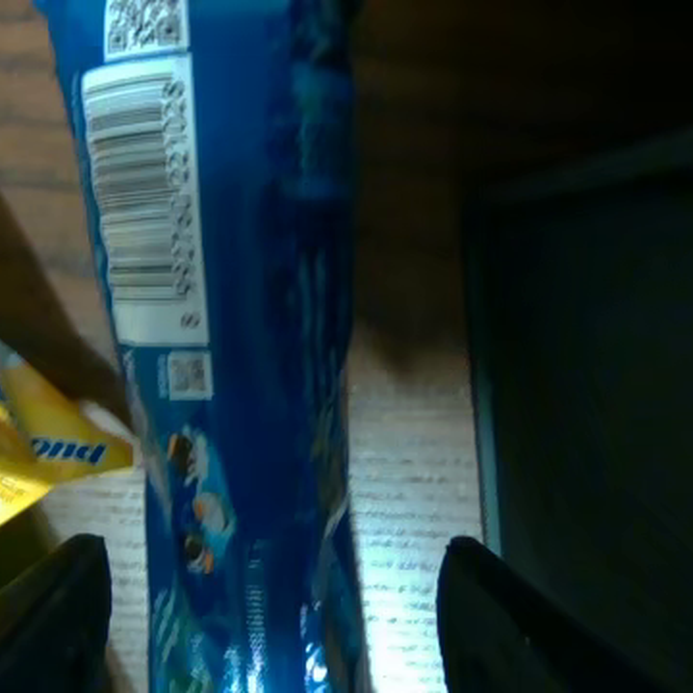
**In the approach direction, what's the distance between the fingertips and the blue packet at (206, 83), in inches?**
0.4 inches

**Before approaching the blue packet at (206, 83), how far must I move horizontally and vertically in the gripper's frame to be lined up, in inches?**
0.3 inches to the left; 2.7 inches up

